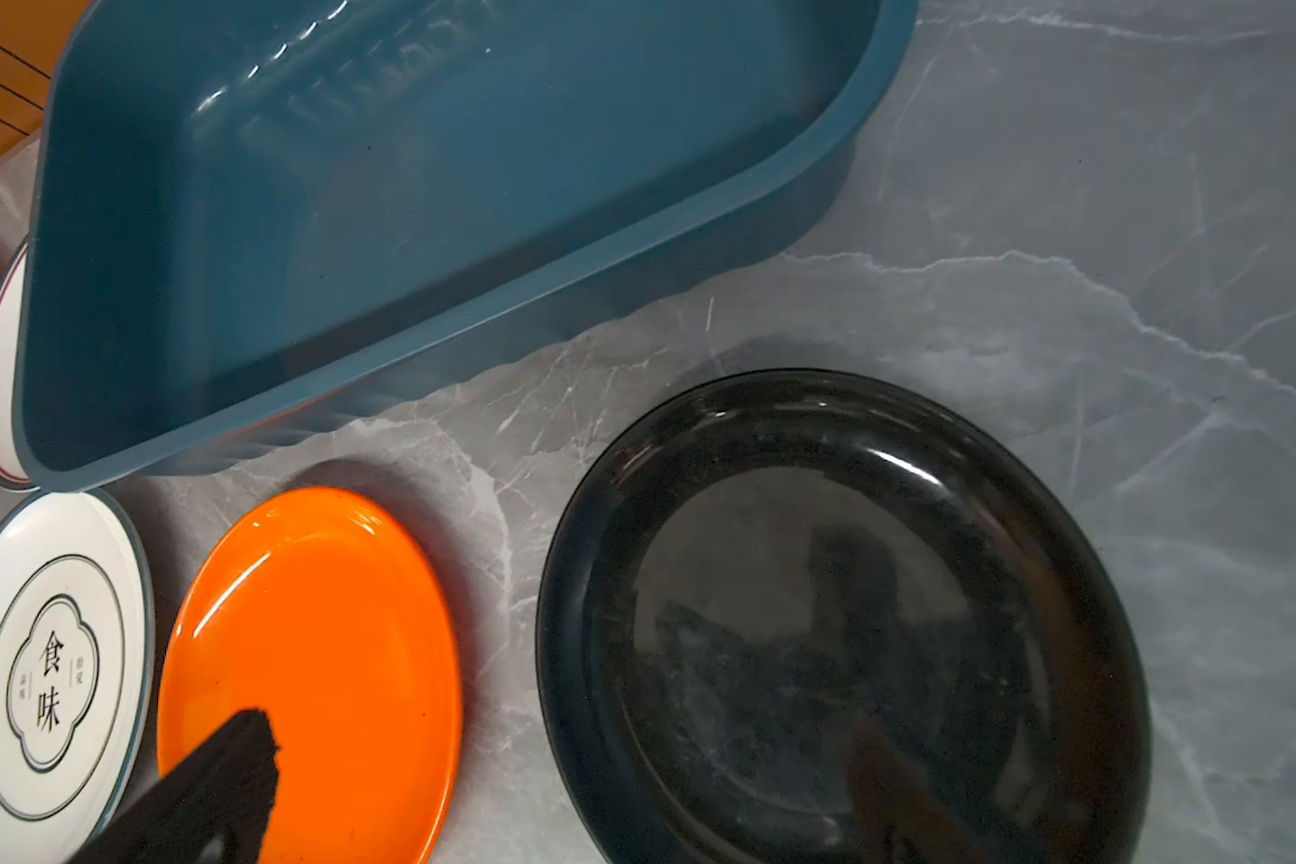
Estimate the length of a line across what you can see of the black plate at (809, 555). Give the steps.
Real size ≈ 15.0 cm
Edge pixels: (545, 722), (1112, 588)
Size in the image = √((1112 - 545)² + (722 - 588)²) = 583 px
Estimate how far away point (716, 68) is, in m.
0.227
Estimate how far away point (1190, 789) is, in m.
0.141
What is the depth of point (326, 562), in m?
0.251
